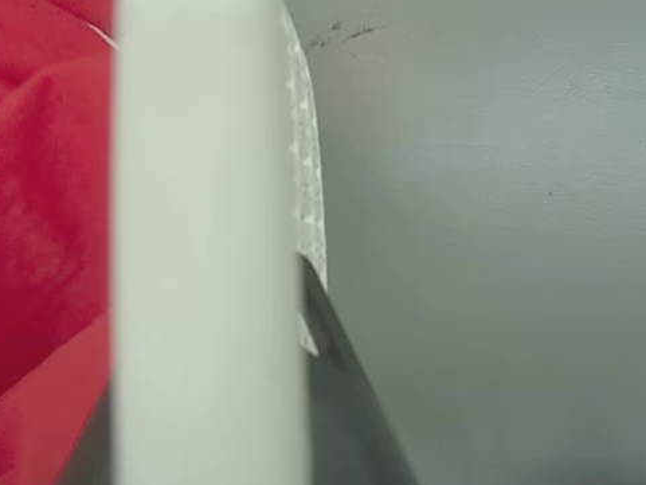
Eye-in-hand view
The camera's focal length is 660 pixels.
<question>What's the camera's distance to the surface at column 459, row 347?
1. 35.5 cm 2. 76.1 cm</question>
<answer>1</answer>
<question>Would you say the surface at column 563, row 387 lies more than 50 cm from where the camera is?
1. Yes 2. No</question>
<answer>2</answer>
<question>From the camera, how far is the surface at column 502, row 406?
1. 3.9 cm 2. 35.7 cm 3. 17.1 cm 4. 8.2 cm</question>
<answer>2</answer>
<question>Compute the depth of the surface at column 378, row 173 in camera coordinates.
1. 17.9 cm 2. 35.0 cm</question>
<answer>2</answer>
